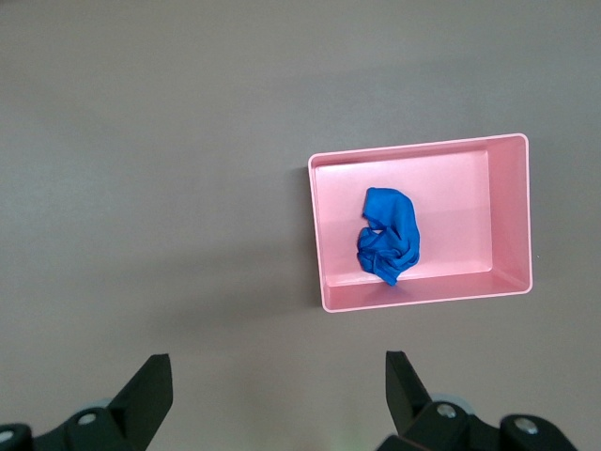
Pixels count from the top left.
how far away is the surface at <280, 135> from the camera in this shot
A) 132.9cm
B) 29.0cm
C) 13.6cm
D) 62.1cm
D
What's the range from the camera to the surface at <530, 271>?
A) 30.3cm
B) 55.6cm
B
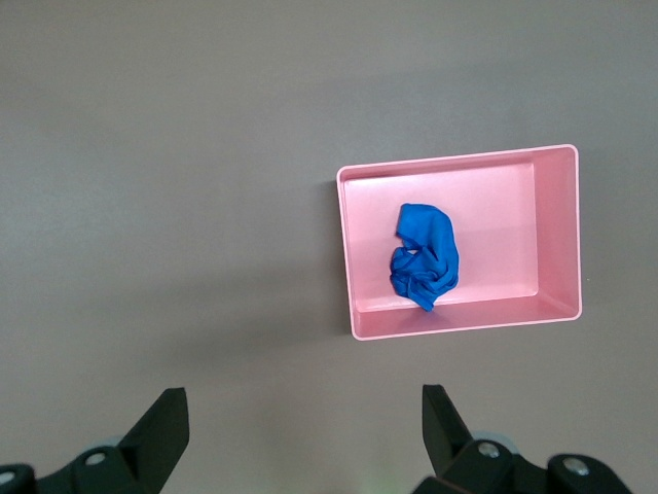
how far away is the surface at <295, 349> from the camera in this shot
A) 66.5cm
B) 144.3cm
C) 313.0cm
A
What's the range from the camera to the surface at <497, 15>?
A) 32.0cm
B) 58.7cm
B
